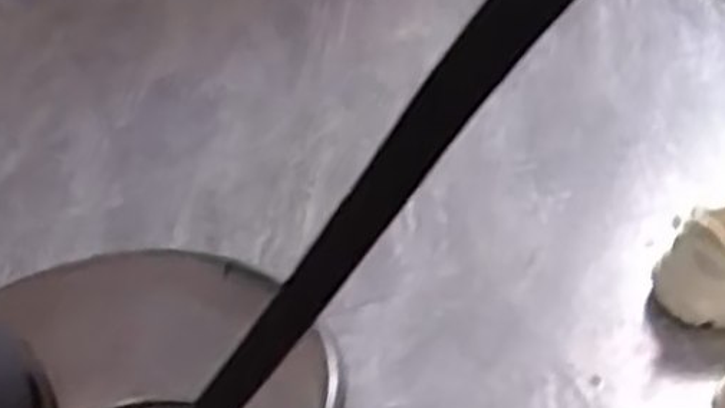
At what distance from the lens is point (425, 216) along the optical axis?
1.177 m

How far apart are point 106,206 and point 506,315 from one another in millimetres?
511

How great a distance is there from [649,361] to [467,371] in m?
0.171

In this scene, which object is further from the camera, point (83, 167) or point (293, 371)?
point (83, 167)

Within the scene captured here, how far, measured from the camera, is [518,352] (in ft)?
3.360

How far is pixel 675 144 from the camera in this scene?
1.288m

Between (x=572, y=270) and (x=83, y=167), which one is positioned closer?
(x=572, y=270)

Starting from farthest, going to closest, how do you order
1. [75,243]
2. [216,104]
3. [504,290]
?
[216,104] → [75,243] → [504,290]

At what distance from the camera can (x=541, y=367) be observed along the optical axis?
99.3 centimetres

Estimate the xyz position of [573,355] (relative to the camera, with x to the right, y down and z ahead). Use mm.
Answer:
(202, 146, 1009)

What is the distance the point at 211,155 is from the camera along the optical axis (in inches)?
52.34

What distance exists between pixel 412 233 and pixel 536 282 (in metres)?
0.145

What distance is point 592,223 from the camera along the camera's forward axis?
1187 mm

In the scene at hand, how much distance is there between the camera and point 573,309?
106.3 centimetres

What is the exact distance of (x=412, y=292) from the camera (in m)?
1.095

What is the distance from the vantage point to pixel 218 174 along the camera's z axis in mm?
1274

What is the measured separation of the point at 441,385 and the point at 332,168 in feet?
1.554

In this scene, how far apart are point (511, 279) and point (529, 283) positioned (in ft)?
0.070

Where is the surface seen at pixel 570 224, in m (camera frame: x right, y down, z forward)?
(0.236, 0.024, 1.200)

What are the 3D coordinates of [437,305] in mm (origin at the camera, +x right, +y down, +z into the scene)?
(77, 105, 1084)

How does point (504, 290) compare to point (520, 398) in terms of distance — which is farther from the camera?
point (504, 290)

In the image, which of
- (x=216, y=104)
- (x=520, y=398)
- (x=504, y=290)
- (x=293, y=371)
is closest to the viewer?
(x=293, y=371)

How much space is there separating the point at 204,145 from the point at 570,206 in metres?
0.467
